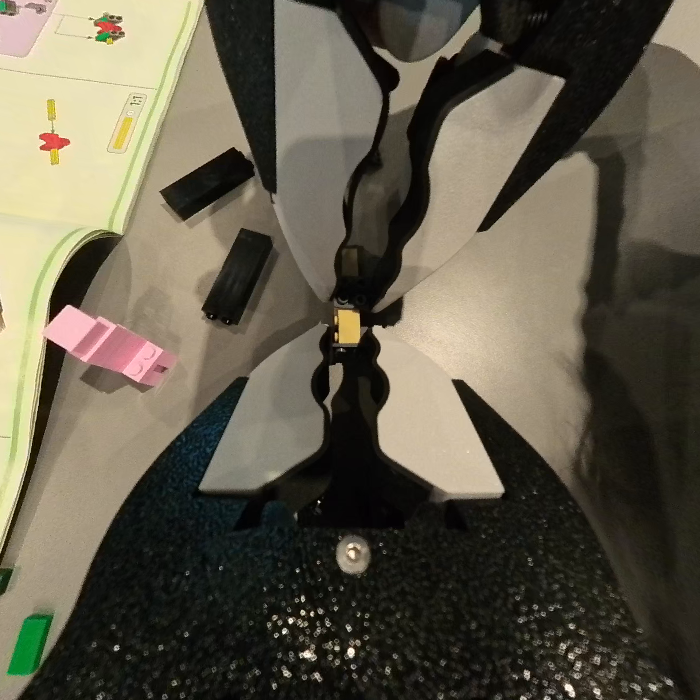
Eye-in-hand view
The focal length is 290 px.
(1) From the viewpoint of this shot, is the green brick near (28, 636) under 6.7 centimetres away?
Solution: nope
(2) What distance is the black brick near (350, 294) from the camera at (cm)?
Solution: 13.3 centimetres
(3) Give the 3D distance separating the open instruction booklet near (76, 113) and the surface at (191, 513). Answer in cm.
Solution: 23.9 centimetres
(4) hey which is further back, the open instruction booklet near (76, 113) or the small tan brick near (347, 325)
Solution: the open instruction booklet
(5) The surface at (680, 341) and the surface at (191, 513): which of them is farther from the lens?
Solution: the surface at (680, 341)
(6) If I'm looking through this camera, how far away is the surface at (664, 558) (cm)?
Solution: 13.0 centimetres
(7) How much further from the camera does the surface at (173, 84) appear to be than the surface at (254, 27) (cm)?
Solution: 12.0 centimetres
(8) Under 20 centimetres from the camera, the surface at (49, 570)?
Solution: yep
